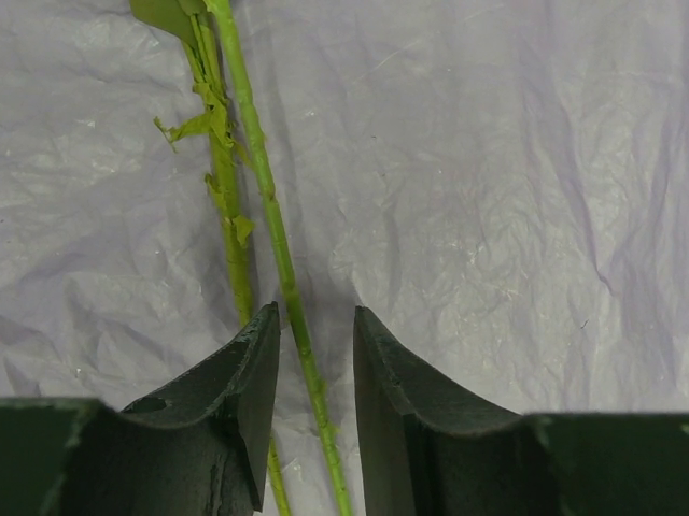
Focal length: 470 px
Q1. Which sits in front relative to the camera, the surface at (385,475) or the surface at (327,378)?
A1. the surface at (385,475)

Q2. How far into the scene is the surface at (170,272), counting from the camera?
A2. 142 mm

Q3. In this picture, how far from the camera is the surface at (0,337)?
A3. 131 mm

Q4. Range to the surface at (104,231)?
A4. 138 mm

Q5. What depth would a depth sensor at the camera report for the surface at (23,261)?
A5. 133 mm

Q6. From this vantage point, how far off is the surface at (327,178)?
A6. 149 mm

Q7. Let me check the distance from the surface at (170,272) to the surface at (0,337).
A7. 52 mm

